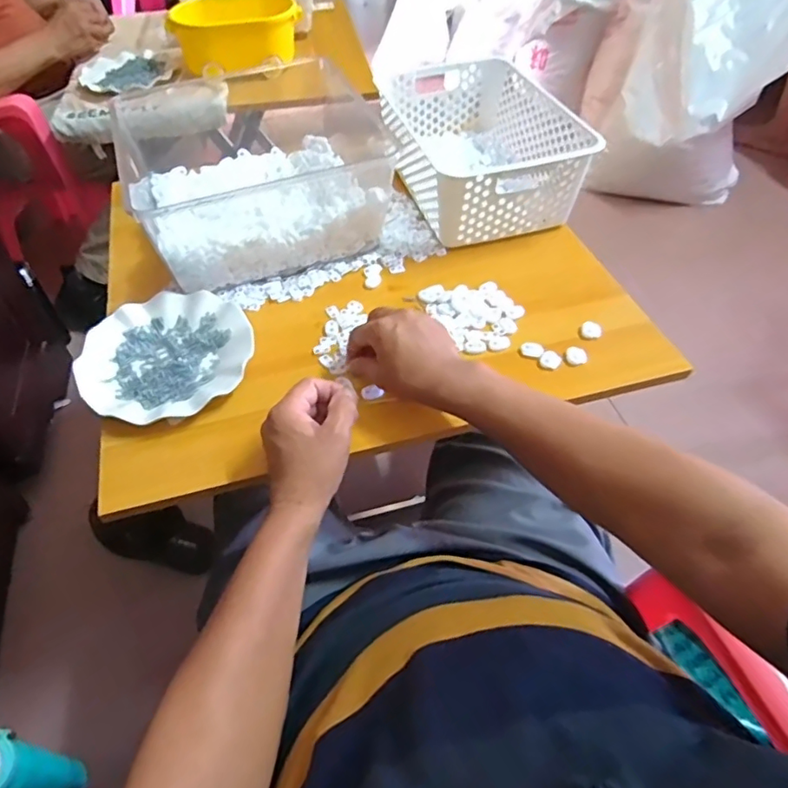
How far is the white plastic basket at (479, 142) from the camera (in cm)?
77.6
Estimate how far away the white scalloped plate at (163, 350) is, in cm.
61.0
